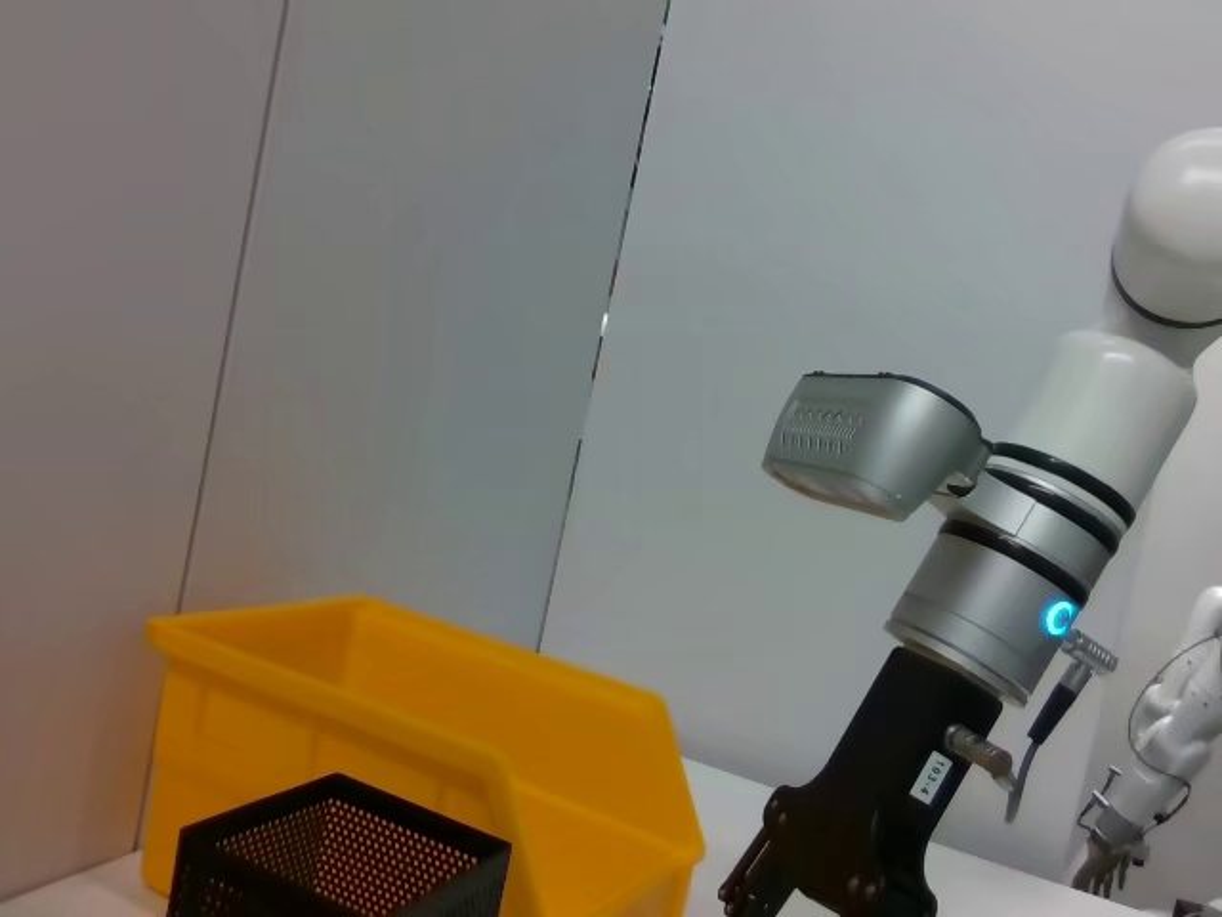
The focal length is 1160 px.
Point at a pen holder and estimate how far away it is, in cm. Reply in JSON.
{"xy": [335, 851], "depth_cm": 39.2}
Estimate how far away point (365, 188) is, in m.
0.587
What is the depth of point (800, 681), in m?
0.844
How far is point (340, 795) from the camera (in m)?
0.393
